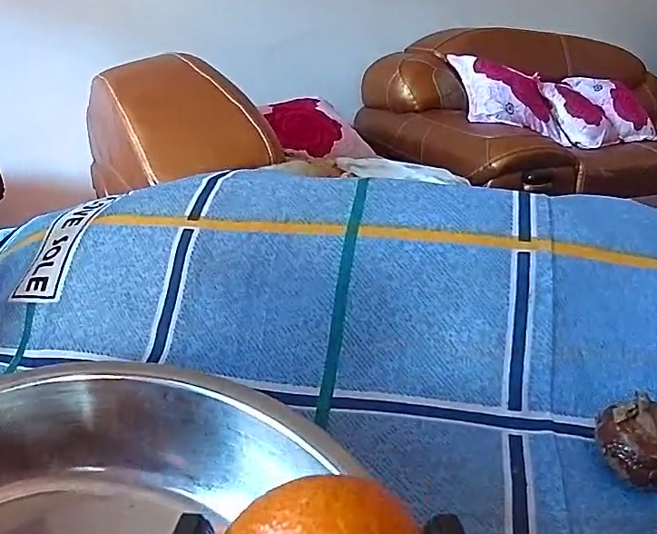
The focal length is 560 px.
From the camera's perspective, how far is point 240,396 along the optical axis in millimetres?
175

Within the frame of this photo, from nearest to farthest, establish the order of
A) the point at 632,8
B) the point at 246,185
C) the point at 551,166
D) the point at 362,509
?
1. the point at 362,509
2. the point at 246,185
3. the point at 551,166
4. the point at 632,8

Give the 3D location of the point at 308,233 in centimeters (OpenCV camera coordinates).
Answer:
(-0.9, -1.5, 25.9)

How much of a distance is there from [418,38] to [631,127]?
112.5 cm

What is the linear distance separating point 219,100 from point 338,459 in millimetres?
1136

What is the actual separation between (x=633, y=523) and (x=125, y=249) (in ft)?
0.840

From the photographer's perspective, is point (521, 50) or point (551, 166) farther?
point (521, 50)

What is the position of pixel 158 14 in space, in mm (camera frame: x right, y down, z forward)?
(-670, -1064, 2055)

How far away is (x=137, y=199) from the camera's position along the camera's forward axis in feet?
0.944

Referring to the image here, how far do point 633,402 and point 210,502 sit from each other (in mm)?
164

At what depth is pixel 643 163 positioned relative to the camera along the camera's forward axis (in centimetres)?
219.7

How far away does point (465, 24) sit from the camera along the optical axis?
2.669 m

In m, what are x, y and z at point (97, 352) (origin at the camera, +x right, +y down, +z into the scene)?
(-0.107, 0.037, 0.241)

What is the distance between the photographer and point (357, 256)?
0.249 meters

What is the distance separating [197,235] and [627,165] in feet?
7.698

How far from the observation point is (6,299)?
0.267 metres

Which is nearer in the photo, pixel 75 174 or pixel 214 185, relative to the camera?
pixel 214 185

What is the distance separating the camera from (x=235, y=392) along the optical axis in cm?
17.6

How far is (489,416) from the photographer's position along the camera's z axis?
8.35 inches

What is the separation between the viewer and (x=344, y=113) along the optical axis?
2.577m

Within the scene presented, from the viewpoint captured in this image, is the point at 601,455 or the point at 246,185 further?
the point at 246,185

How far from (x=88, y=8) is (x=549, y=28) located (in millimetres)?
2418

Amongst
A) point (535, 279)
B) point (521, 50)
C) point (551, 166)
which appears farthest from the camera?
point (521, 50)
